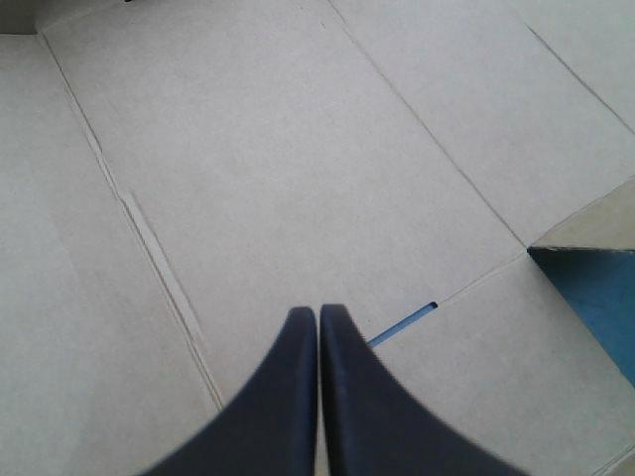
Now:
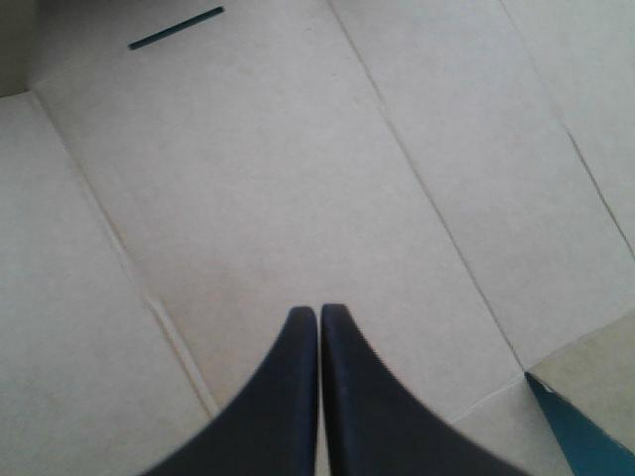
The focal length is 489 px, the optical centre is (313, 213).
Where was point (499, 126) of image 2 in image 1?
[459, 29]
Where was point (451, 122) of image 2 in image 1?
[412, 30]
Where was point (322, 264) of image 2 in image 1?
[297, 155]
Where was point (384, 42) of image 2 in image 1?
out of view
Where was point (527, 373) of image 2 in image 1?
[529, 249]
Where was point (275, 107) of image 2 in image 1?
[246, 32]
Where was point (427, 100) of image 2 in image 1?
[386, 15]
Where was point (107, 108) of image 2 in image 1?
[102, 44]
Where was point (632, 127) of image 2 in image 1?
[594, 19]
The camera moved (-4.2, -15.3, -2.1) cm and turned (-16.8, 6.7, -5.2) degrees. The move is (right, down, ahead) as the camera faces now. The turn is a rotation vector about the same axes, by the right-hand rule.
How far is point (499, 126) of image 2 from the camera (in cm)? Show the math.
Same point in image 1: (459, 29)
Lens distortion: small
Without the rotation = (459, 29) rotated by (16.8, -6.7, 5.2) degrees = (442, -136)
Disparity in y = -136 − 126 = -262 px
Pixels from centre = -136 − 213 = -349 px
Depth = (focal length × move down − pixels from centre × move ahead) ÷ disparity = (489 × (-15.3) − (-349) × (-2.1)) ÷ (-262) = (-7481.7 − 732.9) ÷ (-262) = -8214.6 ÷ (-262) = 31.4 cm
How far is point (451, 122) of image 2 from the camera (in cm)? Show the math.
Same point in image 1: (412, 30)
Lens distortion: small
Without the rotation = (412, 30) rotated by (16.8, -6.7, 5.2) degrees = (391, -144)
Disparity in y = -144 − 122 = -266 px
Pixels from centre = -144 − 213 = -357 px
Depth = (focal length × move down − pixels from centre × move ahead) ÷ disparity = (489 × (-15.3) − (-357) × (-2.1)) ÷ (-266) = (-7481.7 − 749.7) ÷ (-266) = -8231.4 ÷ (-266) = 30.9 cm
